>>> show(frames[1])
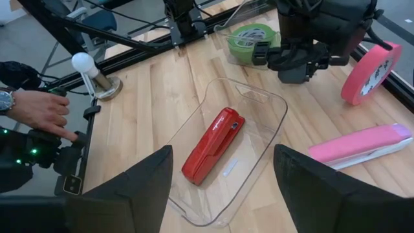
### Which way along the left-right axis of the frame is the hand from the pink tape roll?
Left

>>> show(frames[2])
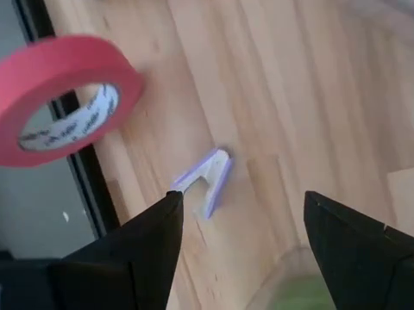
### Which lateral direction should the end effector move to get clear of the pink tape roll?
Right

